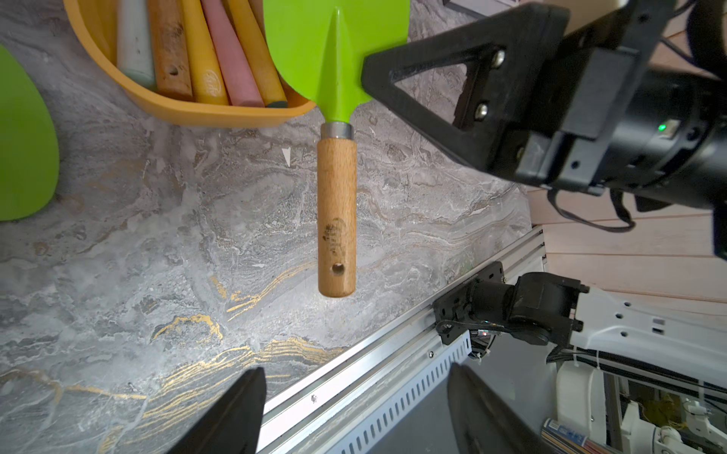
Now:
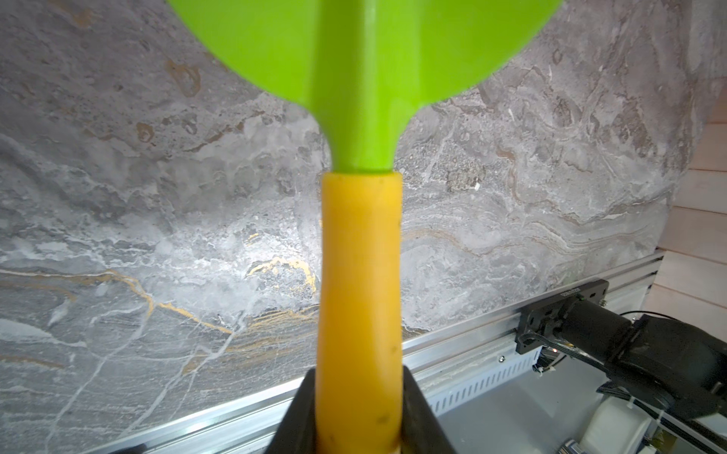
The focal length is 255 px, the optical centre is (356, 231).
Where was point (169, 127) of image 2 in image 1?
[61, 239]
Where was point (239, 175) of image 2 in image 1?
[129, 260]
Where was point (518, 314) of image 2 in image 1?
[431, 310]
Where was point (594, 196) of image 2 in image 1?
[453, 201]
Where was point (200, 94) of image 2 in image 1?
[86, 211]
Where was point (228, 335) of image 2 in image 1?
[143, 400]
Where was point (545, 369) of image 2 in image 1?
[483, 353]
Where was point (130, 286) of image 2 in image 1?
[36, 378]
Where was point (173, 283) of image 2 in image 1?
[79, 364]
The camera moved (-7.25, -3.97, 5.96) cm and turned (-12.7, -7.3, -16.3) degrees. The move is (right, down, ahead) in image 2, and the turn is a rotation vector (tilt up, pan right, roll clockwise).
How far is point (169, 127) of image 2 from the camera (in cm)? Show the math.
Match in image 1: (61, 239)
Lens distortion: small
Corrected for the turn = (61, 239) rotated by (12.7, 7.3, 16.3) degrees = (131, 112)
Disparity in x = 131 − 169 = -38 px
Pixels from centre = 131 − 356 = -225 px
Depth = (focal length × move right − pixels from centre × move ahead) ÷ disparity = (255 × (-7.25) − (-225) × 5.96) ÷ (-38) = (-1848.75 − (-1341)) ÷ (-38) = -507.75 ÷ (-38) = 13.4 cm
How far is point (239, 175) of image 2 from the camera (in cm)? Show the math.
Match in image 1: (129, 260)
Lens distortion: small
Corrected for the turn = (129, 260) rotated by (12.7, 7.3, 16.3) degrees = (185, 148)
Disparity in x = 185 − 239 = -54 px
Pixels from centre = 185 − 356 = -171 px
Depth = (focal length × move right − pixels from centre × move ahead) ÷ disparity = (255 × (-7.25) − (-171) × 5.96) ÷ (-54) = (-1848.75 − (-1019.16)) ÷ (-54) = -829.59 ÷ (-54) = 15.4 cm
